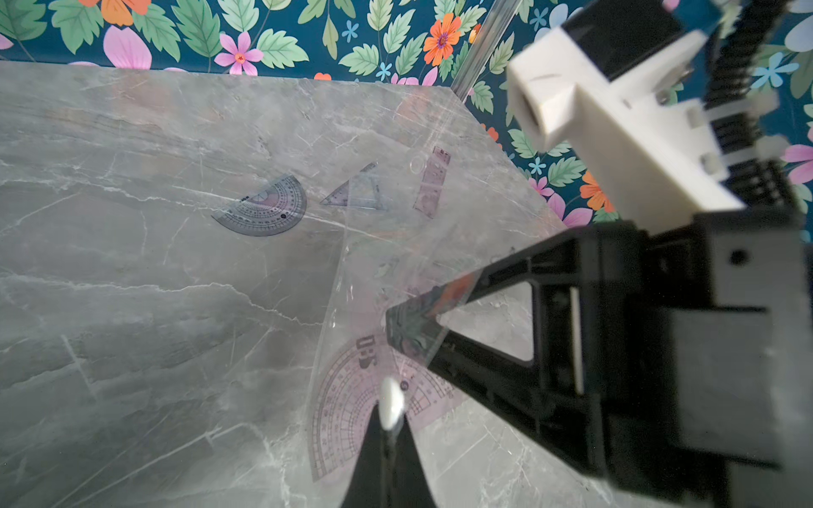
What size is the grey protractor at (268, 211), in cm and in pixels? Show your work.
Real size ~ 8.5 cm
Opposite edges: (232, 231), (304, 192)
Size in pixels = sqrt((304 - 232)**2 + (231 - 192)**2) = 82 px
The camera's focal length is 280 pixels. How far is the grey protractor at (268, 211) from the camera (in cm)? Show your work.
Depth = focal length * real size / size in pixels = 280 * 8.5 / 82 = 29.0 cm
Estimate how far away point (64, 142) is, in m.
0.255
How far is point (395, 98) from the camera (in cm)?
51.7
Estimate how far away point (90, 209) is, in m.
0.234
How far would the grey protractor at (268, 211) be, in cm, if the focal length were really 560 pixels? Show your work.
Depth = focal length * real size / size in pixels = 560 * 8.5 / 82 = 58.0 cm
